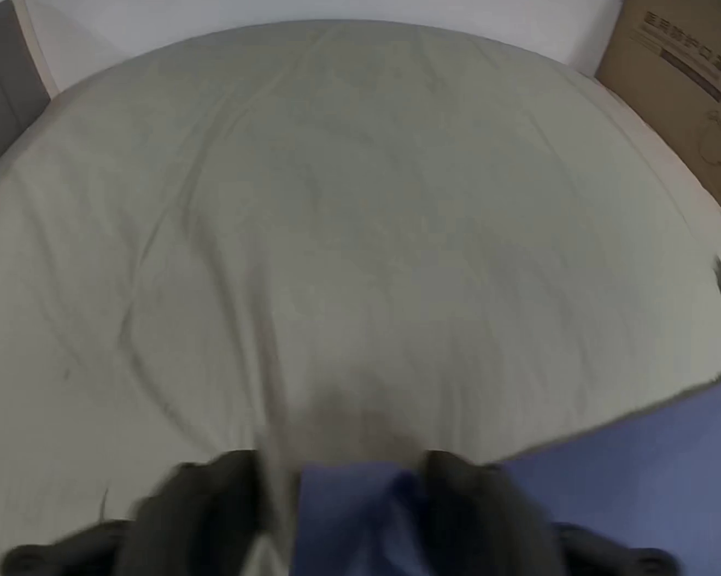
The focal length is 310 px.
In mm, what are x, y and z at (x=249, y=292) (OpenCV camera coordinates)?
(-48, 2, 130)

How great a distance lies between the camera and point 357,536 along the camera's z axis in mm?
88

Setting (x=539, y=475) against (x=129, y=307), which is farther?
(x=129, y=307)

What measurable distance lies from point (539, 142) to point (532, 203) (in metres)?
0.11

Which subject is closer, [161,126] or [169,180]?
[169,180]

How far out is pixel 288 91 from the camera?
0.25 metres

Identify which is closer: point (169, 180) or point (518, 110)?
point (169, 180)

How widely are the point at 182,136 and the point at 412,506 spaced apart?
283 mm

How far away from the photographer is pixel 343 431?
0.10 m

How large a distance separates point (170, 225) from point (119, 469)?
127 mm

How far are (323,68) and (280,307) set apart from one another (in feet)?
0.98

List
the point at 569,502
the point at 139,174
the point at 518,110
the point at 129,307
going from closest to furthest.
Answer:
1. the point at 569,502
2. the point at 129,307
3. the point at 139,174
4. the point at 518,110

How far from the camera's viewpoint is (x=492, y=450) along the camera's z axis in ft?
0.33

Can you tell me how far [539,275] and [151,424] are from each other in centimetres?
19.6

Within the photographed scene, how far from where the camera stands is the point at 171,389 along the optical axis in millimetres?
104

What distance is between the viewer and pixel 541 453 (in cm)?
10.0

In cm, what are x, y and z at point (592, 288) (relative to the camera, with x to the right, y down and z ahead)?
(13.6, -0.4, 15.0)

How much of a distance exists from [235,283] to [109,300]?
0.07 m

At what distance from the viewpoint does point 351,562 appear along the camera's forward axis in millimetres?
82

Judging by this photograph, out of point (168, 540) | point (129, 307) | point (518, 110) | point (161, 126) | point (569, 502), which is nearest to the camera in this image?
point (168, 540)

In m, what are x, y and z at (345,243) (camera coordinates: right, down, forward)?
(-0.007, -0.021, 0.149)

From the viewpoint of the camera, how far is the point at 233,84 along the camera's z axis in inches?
10.38

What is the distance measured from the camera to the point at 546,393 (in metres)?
0.12
